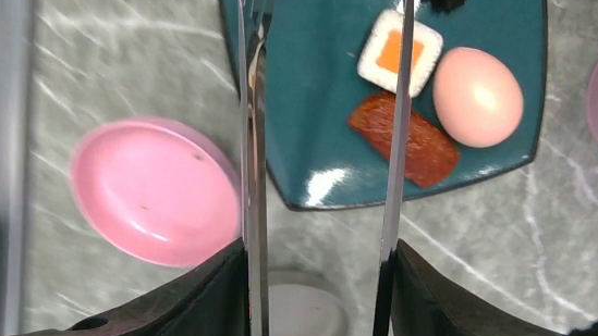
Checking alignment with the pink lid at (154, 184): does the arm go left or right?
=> Left
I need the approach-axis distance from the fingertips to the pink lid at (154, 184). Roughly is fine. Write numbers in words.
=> Eleven centimetres
